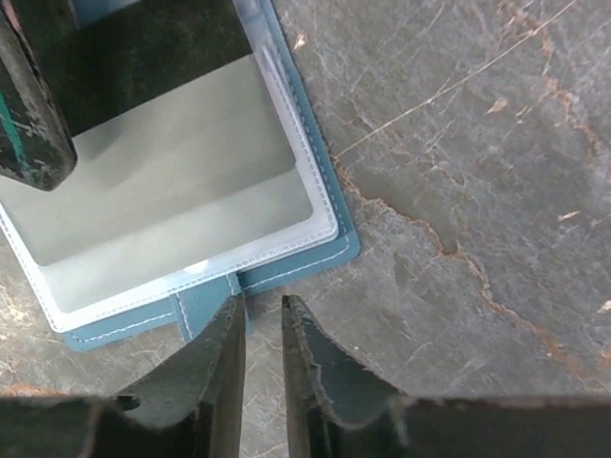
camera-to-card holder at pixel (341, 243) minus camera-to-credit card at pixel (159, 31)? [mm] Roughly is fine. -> Depth difference is 26mm.
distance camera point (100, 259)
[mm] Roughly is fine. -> Around 150mm.
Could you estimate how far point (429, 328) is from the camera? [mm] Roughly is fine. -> Maybe 168mm.
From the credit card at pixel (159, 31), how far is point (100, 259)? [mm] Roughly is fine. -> Around 67mm.
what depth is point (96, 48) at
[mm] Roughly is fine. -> Its depth is about 134mm.
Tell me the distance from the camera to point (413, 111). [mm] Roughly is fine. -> Somewhere near 149mm.
